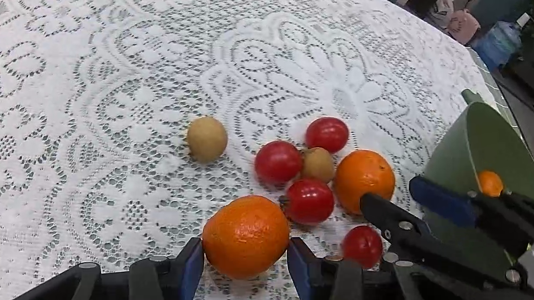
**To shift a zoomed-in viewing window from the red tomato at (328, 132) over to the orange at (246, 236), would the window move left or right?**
left

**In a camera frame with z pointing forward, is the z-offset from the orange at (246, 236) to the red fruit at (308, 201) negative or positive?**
positive

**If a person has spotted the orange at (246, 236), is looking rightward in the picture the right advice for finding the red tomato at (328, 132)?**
yes

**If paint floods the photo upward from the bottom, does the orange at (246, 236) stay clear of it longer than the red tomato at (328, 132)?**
no

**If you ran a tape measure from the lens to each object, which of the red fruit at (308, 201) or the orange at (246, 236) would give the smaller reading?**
the orange

